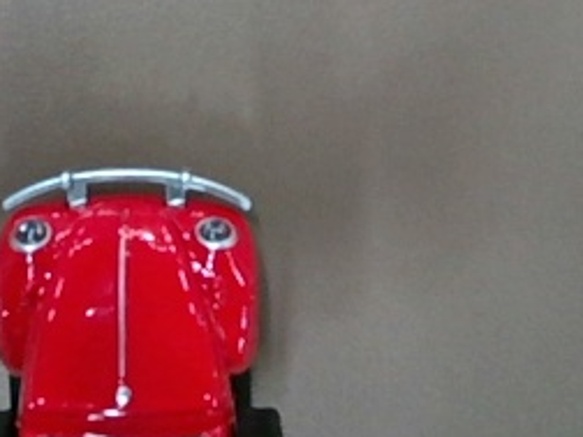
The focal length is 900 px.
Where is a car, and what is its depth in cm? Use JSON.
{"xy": [126, 283], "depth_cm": 13.5}
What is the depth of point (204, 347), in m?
0.14
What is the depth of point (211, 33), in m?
0.16
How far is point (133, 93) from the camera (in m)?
0.16
